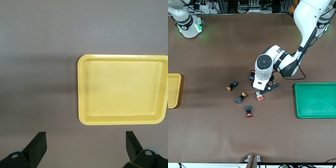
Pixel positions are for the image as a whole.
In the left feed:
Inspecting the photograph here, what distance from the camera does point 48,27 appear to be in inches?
17.84

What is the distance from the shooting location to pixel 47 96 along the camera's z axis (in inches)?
20.35

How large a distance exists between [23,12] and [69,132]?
458 mm

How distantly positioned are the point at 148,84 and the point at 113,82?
0.135 meters

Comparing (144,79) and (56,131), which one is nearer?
(144,79)

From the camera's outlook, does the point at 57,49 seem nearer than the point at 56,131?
Yes

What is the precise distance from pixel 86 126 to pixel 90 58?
270 mm

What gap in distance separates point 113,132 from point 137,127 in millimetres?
105

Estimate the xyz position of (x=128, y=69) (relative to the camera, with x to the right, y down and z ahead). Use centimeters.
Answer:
(16.3, -5.3, 48.0)

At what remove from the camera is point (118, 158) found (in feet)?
1.911

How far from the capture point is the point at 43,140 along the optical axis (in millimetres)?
146

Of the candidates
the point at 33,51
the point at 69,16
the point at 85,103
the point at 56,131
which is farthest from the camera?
the point at 56,131

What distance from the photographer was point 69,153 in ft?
1.904

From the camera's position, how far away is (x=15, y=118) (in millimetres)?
544

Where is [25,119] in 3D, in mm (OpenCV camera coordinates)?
(-228, 137, 543)

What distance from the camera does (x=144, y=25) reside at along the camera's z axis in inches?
17.24

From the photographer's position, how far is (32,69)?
492 mm

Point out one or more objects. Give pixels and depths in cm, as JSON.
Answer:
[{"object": "yellow tray", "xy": [83, 87], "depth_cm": 49.2}]
